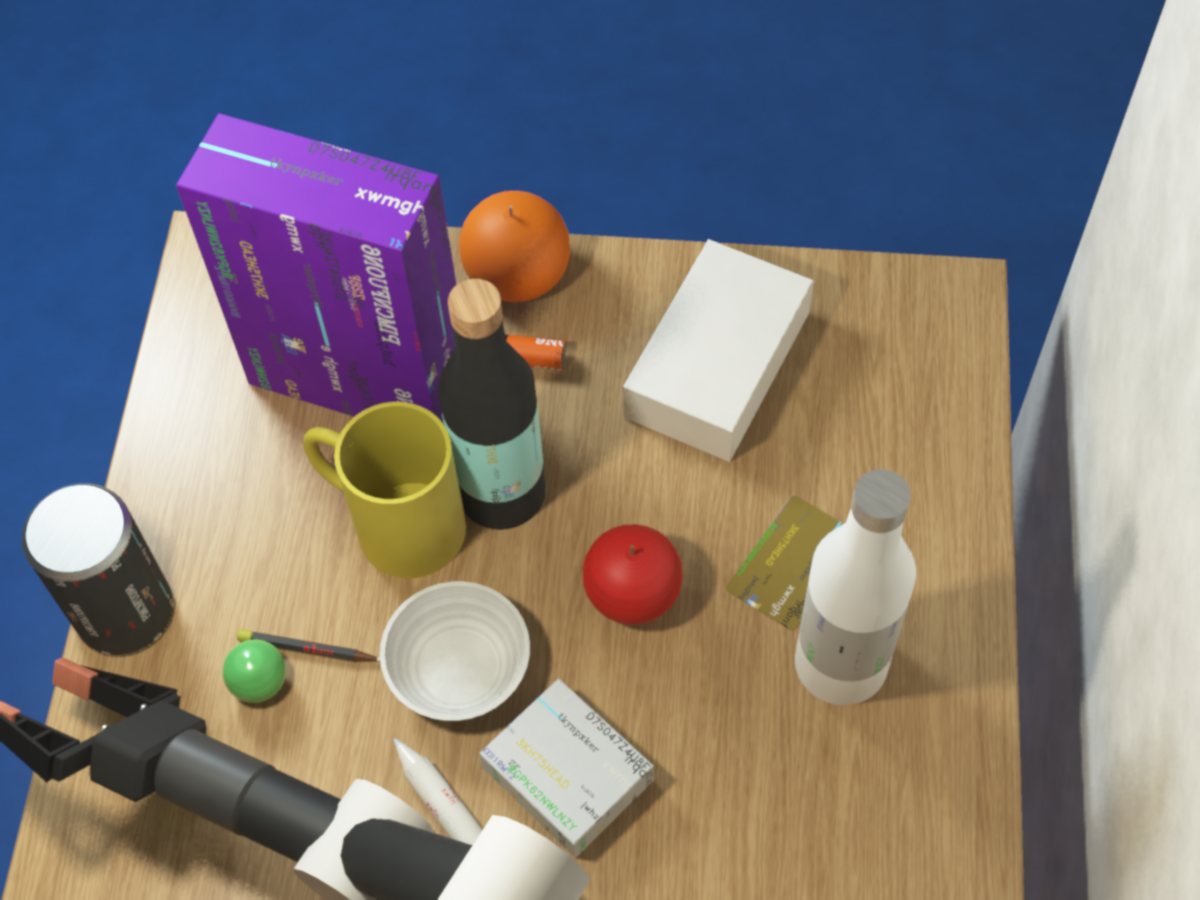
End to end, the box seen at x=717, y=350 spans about 0.14 metres.
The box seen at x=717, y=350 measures 0.09 metres across.
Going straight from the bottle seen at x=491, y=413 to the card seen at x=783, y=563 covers 0.24 metres.
